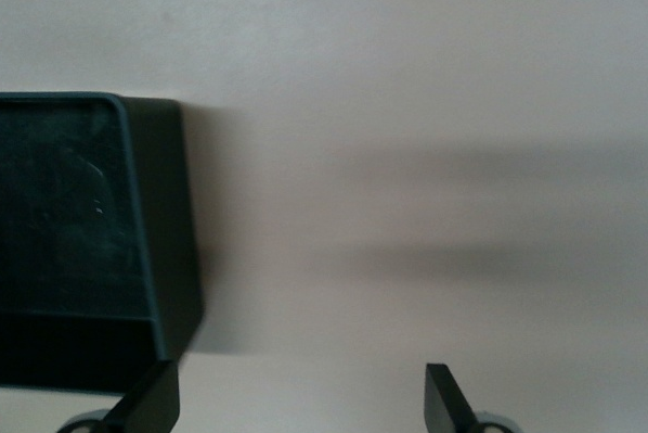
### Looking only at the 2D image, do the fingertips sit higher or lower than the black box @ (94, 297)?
lower

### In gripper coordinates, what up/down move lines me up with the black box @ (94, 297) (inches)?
down by 2.0 inches

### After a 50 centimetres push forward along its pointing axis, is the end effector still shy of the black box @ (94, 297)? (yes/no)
no

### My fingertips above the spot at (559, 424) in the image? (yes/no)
yes

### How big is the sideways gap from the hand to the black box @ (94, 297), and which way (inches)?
left by 9.2 inches

